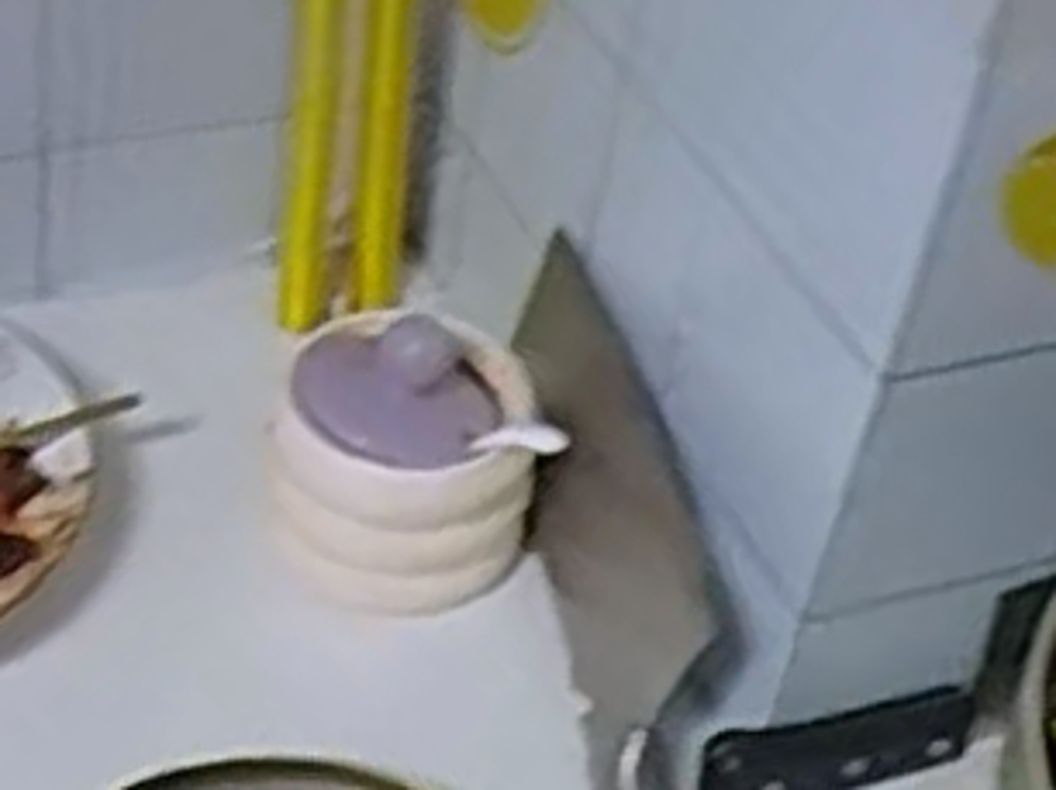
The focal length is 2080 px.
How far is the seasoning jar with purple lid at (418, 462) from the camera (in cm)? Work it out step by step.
Endpoints: (410, 309), (410, 615)
Actual size ~ 10.5 cm
Size in pixels = 615 - 309 = 306 px
Depth = focal length * actual size / size in pixels = 2080 * 10.5 / 306 = 71.4 cm
